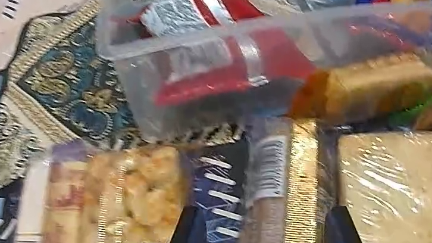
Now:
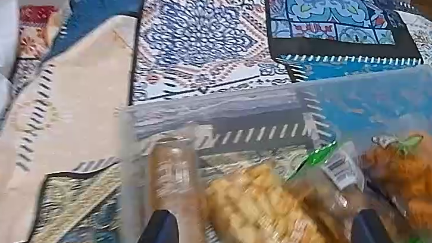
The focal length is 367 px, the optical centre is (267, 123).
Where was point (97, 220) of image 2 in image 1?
[76, 39]
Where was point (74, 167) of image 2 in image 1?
[57, 9]
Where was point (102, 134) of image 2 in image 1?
out of view
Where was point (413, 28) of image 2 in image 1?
out of view
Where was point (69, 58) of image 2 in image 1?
out of view
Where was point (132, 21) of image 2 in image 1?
out of view
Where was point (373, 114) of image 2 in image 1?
out of view
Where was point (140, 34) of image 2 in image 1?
out of view
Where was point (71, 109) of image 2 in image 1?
out of view
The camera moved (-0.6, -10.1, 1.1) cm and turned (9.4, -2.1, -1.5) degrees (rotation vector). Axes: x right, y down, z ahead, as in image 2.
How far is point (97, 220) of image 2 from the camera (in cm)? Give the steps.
Same point in image 1: (76, 39)
Lens distortion: too large to triangulate
Depth ≈ 25.5 cm
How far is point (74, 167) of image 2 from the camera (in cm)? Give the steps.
Same point in image 1: (57, 9)
Lens distortion: too large to triangulate
Depth ≈ 29.8 cm
